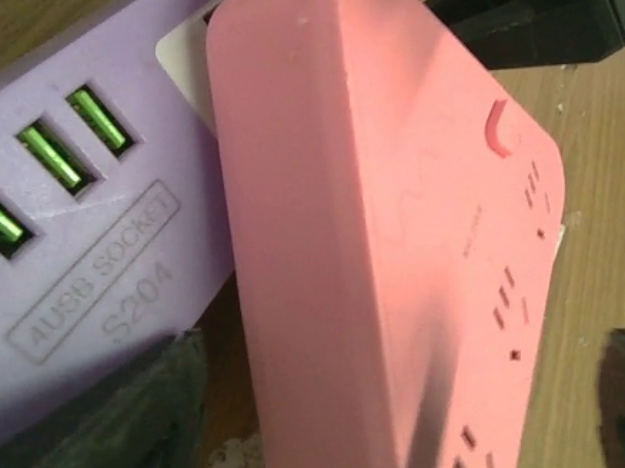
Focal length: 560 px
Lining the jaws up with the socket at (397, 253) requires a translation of 0 centimeters left and 2 centimeters up.
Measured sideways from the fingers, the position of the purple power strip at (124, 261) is 4 centimeters left.
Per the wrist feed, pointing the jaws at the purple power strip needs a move up.
